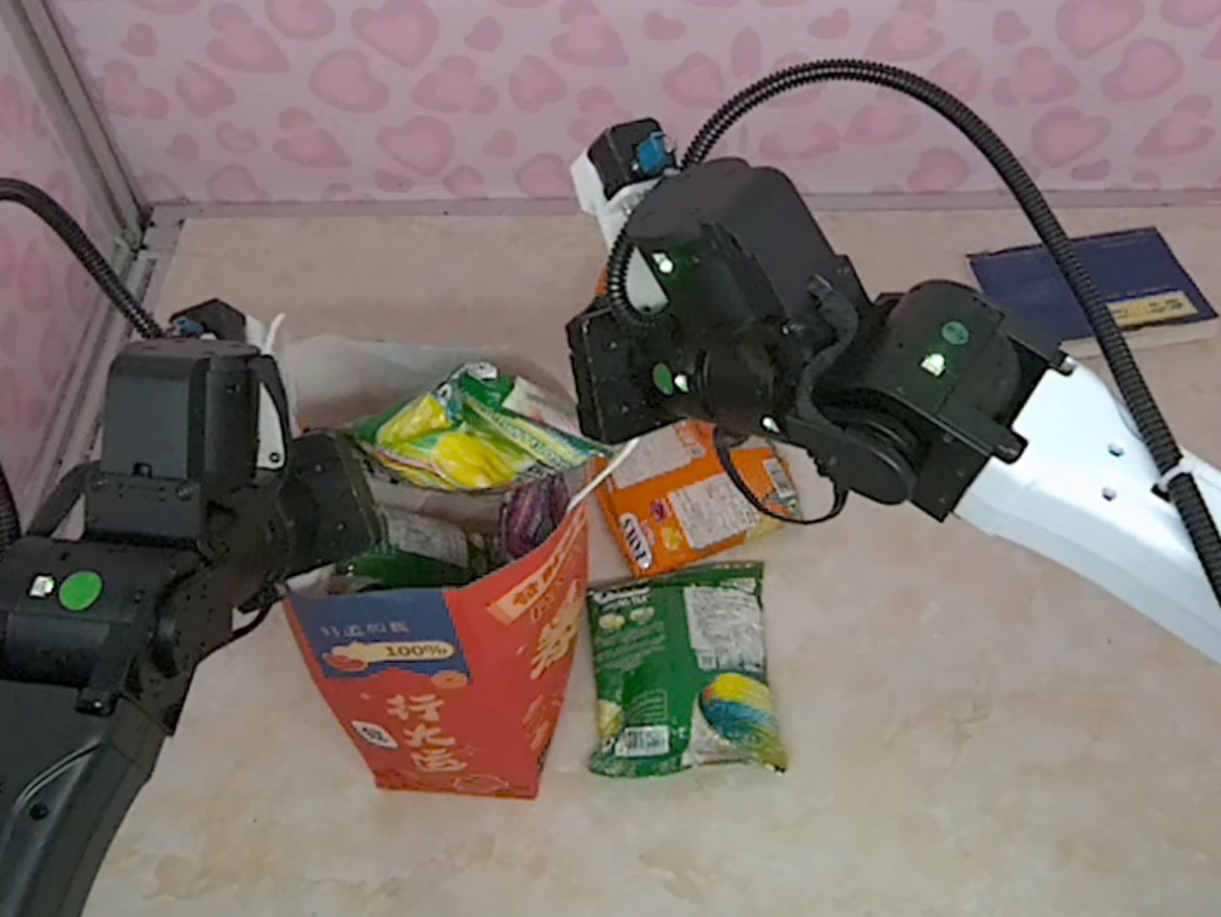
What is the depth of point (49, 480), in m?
1.086
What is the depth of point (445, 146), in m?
1.207
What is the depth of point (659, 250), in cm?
51.4
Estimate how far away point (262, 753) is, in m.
0.897
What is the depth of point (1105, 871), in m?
0.848
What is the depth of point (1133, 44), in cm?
113.8
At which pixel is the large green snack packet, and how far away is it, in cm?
(680, 660), 90.0 cm
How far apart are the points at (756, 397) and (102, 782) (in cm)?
28.4
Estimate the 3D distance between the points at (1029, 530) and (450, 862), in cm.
53.1
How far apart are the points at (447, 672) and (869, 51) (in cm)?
66.3
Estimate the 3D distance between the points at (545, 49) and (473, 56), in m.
0.064
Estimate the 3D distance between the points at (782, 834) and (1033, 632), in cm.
24.2
